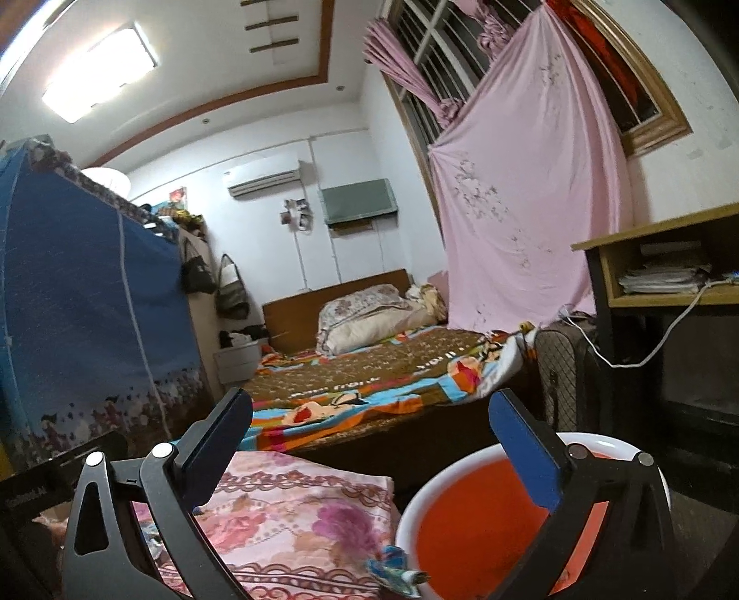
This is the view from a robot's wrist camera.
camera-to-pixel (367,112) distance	8.8 feet.
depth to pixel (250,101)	7.7 feet.
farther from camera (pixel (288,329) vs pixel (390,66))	Pixel (288,329).
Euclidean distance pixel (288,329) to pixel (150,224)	5.1 feet.
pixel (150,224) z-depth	4.6 feet.
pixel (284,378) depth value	5.2 feet.
